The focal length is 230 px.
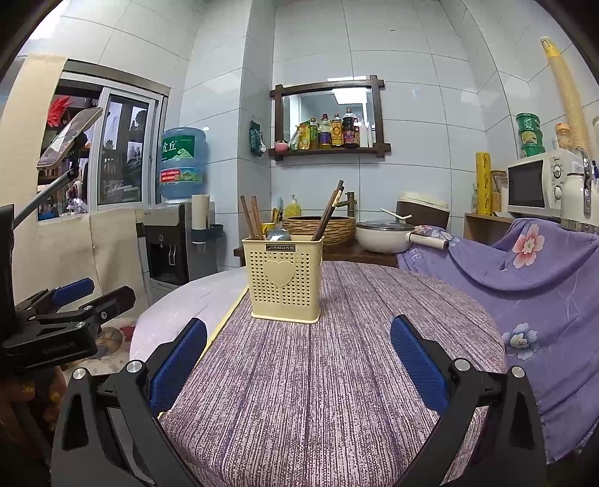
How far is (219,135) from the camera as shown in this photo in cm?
111.6

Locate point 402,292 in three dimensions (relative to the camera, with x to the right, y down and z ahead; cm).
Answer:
(25.8, 10.0, 52.9)

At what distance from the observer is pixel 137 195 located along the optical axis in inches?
41.60

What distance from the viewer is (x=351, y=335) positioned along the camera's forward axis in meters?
0.363

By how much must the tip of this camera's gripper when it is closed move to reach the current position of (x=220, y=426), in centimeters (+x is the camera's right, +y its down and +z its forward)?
(-8.2, 14.2, 4.8)

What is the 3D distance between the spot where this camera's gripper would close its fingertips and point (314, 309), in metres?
0.287

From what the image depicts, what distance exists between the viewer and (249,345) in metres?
0.339

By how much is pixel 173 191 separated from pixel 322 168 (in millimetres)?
893

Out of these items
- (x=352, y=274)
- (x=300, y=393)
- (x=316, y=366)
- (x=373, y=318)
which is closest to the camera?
(x=300, y=393)

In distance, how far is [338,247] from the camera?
109.8cm

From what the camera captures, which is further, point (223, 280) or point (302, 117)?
point (302, 117)

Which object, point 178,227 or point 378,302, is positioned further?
point 178,227

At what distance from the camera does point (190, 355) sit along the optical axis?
0.087 metres

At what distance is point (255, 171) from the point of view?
129.3 cm

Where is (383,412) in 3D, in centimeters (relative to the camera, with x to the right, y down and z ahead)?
(9.1, 17.2, 19.2)

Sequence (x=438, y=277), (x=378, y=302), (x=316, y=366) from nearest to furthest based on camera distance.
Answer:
(x=316, y=366) → (x=378, y=302) → (x=438, y=277)

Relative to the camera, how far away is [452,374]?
60 millimetres

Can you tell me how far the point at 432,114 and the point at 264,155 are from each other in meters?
1.126

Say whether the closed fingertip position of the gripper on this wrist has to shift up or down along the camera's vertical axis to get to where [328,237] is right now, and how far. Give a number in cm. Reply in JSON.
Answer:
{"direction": "up", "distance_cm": 10.4}

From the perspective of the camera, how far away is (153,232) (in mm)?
1028

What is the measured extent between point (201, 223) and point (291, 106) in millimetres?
1016

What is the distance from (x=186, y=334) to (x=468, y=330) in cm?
43.7

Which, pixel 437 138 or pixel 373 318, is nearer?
pixel 373 318

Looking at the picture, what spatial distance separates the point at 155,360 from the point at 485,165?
57.01 inches

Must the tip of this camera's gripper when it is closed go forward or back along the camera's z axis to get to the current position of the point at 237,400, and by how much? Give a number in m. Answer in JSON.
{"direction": "forward", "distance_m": 0.090}

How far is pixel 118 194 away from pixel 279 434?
132.7cm

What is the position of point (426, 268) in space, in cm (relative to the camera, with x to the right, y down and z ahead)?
(50.7, 6.3, 81.8)
